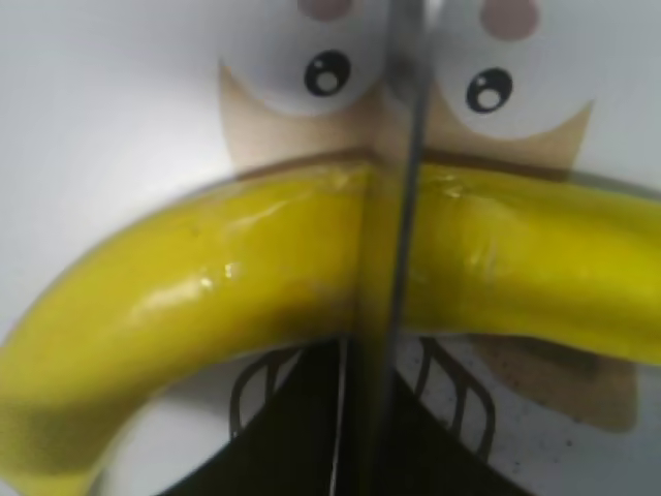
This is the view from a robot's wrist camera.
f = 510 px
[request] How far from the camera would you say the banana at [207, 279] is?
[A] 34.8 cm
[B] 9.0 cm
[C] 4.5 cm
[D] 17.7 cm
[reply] B
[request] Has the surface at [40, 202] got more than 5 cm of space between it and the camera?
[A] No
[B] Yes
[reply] B
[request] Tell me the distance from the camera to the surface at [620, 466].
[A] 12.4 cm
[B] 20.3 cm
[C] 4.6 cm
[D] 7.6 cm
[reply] A
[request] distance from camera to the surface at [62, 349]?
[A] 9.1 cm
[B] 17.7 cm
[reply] A
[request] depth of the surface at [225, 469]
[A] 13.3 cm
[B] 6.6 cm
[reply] B
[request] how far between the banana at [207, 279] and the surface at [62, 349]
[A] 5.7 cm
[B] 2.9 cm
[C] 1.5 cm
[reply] B
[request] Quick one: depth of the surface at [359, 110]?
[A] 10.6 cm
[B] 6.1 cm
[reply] A
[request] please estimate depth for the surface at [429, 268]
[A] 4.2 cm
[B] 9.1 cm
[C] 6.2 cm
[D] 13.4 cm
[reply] B
